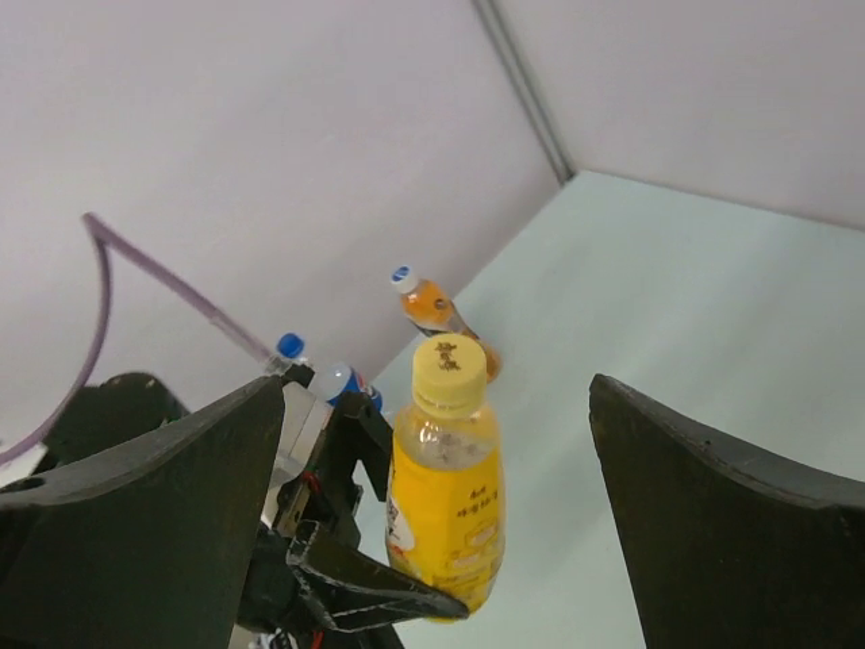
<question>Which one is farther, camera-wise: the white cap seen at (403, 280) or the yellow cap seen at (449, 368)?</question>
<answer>white cap</answer>
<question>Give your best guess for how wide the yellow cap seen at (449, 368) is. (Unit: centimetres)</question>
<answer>3.0</answer>
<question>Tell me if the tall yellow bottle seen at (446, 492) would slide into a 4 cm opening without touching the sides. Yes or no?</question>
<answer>no</answer>
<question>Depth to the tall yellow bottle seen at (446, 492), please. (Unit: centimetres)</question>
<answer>24.5</answer>
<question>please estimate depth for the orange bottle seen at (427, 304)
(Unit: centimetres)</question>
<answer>65.1</answer>
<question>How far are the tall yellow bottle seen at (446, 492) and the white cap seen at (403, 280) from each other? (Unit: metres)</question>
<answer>0.416</answer>
